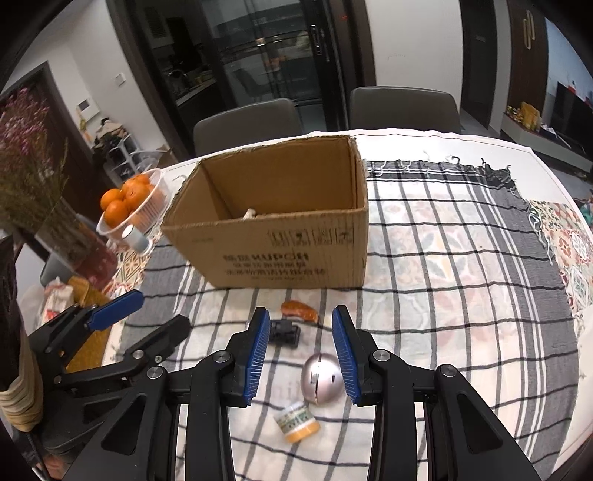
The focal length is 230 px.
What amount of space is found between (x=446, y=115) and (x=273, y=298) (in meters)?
0.735

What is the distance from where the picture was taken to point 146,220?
475 millimetres

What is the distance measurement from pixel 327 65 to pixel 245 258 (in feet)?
4.667

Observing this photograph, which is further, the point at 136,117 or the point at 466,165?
the point at 136,117

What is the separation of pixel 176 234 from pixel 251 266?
0.321 ft

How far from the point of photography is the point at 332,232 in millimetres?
207

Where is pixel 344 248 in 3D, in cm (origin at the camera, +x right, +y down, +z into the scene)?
(4.4, -0.7, 22.5)

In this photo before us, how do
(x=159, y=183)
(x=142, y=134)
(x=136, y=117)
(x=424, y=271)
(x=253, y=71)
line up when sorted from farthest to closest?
(x=142, y=134) > (x=136, y=117) > (x=253, y=71) > (x=159, y=183) > (x=424, y=271)

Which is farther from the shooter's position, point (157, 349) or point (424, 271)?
point (424, 271)

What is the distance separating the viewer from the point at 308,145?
283 millimetres

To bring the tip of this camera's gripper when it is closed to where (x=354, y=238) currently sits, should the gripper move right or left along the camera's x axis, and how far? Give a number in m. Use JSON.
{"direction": "right", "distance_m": 0.050}

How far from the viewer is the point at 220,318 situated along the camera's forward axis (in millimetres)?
318

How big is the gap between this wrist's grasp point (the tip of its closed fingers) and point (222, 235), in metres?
0.139

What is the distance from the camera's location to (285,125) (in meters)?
0.601

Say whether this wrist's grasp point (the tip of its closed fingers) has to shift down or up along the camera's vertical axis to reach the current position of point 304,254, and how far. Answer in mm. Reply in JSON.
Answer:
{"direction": "up", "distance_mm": 37}

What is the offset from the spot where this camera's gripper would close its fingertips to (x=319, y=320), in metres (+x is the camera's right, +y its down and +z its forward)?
(0.025, 0.049, 0.160)

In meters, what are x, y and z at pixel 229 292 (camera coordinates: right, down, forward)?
(-0.109, 0.058, 0.340)

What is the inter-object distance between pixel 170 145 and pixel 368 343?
6.474 feet

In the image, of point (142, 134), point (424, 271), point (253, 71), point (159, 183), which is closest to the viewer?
point (424, 271)

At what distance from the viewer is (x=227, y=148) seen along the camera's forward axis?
663 millimetres

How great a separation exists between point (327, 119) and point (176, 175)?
1.172 meters

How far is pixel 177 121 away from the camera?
1.415 metres

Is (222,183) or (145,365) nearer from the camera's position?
(145,365)

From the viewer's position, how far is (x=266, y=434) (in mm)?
212

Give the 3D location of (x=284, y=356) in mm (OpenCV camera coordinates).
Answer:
(-19, 130, 270)

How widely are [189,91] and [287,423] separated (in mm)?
2826

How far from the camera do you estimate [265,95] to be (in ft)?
4.166
